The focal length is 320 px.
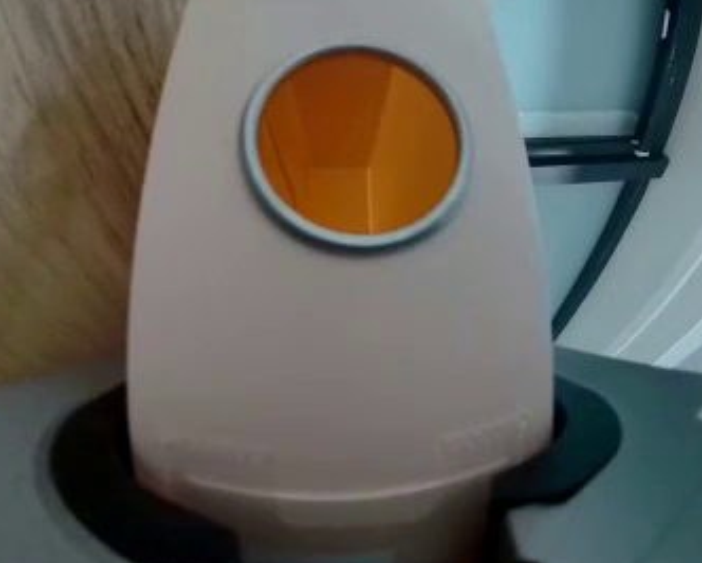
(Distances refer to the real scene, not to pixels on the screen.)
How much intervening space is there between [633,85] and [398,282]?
120.3cm

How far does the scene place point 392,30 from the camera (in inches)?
2.75

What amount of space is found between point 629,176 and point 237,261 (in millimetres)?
1280

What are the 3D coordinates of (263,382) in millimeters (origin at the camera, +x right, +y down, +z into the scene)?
(-19, 22, 70)

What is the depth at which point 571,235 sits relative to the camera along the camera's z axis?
4.005 ft

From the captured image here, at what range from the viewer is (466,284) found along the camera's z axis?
2.85 inches

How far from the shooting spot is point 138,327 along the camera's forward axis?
0.225ft

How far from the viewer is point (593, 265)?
132.4cm

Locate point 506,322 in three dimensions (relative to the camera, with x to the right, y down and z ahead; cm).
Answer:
(3.6, 1.1, 7.4)

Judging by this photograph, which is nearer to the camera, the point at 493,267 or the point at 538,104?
the point at 493,267

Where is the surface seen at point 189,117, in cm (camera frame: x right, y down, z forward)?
(-4.1, -3.9, 6.7)

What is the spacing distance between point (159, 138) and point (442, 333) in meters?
0.083

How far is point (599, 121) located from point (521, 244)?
1.153m

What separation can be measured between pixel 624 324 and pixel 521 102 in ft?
3.510

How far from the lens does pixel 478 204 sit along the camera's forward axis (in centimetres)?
7.3

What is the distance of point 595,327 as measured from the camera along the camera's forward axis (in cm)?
142.9

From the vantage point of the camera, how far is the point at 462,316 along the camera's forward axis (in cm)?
7.3

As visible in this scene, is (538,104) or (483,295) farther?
(538,104)

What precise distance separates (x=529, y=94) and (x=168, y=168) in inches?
40.36

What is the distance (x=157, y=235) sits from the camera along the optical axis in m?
0.068
